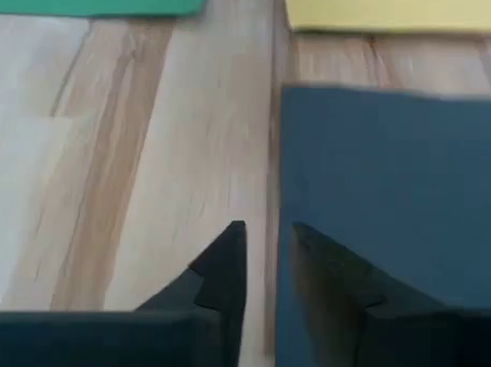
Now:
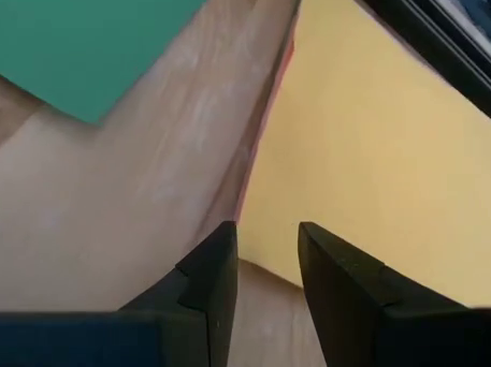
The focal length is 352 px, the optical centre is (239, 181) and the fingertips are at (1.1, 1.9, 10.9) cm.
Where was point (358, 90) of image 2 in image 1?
out of view
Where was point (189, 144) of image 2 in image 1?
[248, 8]
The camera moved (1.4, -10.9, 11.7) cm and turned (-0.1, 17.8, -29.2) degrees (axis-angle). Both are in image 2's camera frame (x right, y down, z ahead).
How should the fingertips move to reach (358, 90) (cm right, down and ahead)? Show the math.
Same point in image 1: out of view, so can't triangulate
Estimated depth ≈ 22.5 cm
Right of the camera = (x - centre x) * depth / focal length = (358 - 239) * 22.5 / 352 = 7.6 cm
Down from the camera = (y - centre y) * depth / focal length = (90 - 181) * 22.5 / 352 = -5.8 cm
From the fingertips = (right, down, depth) - fingertips = (7.6, -5.8, 22.5) - (1.1, 1.9, 10.9) = (6.5, -7.7, 11.6) cm
Between the fingers? no
